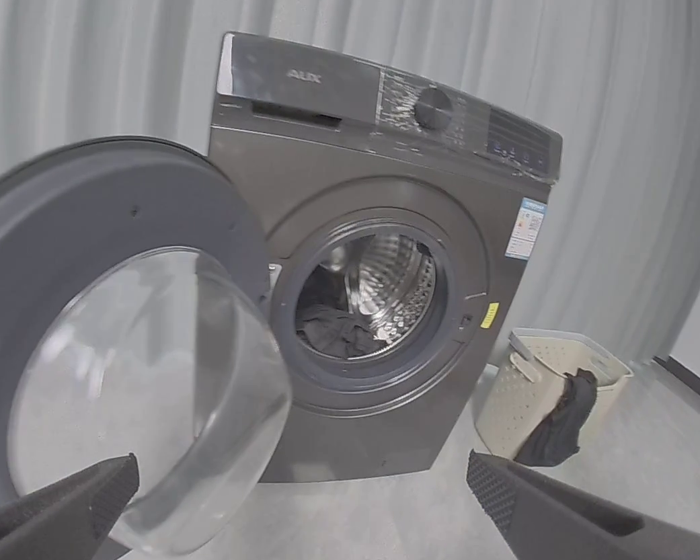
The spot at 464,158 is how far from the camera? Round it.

Around 0.52 metres.

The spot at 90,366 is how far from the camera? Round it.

Around 0.19 metres.

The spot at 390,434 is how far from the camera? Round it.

Around 0.73 metres.

